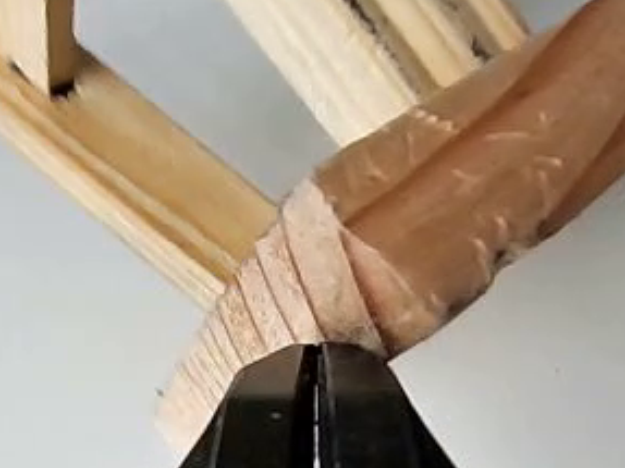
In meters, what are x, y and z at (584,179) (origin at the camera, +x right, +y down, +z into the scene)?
(0.040, -0.008, 0.099)

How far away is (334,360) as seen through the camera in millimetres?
89

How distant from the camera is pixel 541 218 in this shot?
0.314 ft

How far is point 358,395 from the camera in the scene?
79mm

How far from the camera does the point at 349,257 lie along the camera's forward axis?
0.292 ft

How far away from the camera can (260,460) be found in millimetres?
67

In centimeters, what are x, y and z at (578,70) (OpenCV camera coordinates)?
(3.9, -2.4, 10.3)

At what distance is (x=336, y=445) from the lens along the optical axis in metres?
0.07

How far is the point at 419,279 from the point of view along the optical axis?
0.09m

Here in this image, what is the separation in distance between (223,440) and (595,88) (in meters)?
0.07

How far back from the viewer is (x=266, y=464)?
0.07m

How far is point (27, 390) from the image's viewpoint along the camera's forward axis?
211mm

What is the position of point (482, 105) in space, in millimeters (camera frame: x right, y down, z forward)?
(25, -18, 101)
